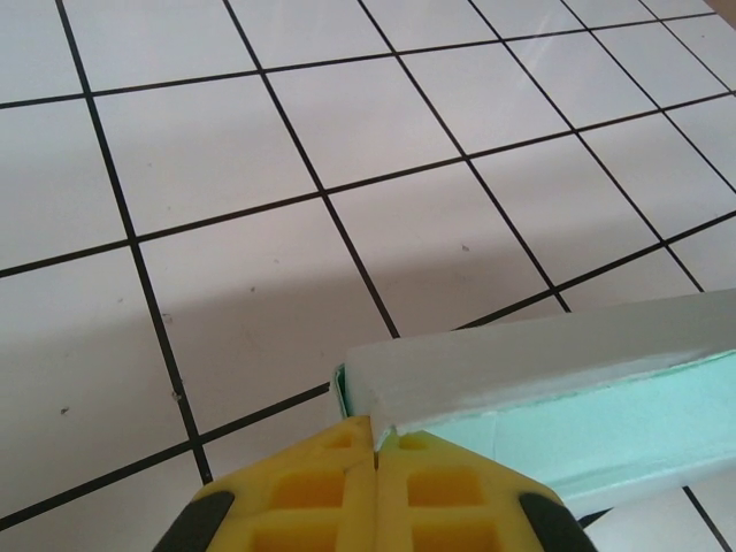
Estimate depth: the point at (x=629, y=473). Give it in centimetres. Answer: 10.5 centimetres
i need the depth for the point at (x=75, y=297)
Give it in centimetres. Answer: 19.8 centimetres
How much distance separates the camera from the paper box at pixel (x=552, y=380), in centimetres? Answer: 9.0 centimetres
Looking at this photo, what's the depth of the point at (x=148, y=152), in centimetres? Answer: 24.2 centimetres
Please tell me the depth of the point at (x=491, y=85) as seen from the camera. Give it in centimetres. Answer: 33.2 centimetres
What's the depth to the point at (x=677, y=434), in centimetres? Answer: 11.0 centimetres
